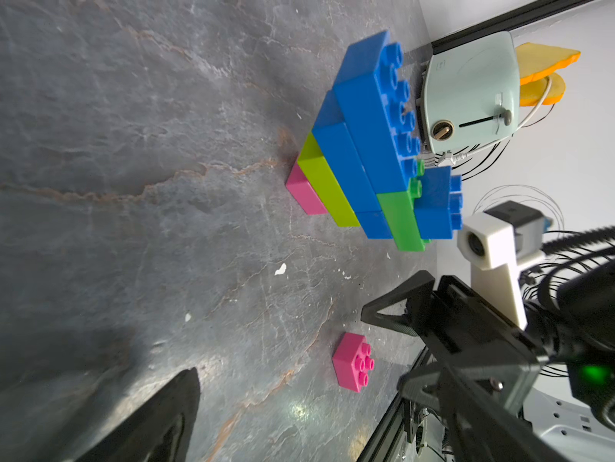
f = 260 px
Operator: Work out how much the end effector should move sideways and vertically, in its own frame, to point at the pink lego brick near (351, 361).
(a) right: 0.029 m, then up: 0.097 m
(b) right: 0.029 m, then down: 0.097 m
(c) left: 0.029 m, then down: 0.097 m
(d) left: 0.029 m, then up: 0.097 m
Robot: b
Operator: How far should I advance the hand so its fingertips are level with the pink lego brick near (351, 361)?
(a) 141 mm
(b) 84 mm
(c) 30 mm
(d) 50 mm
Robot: b
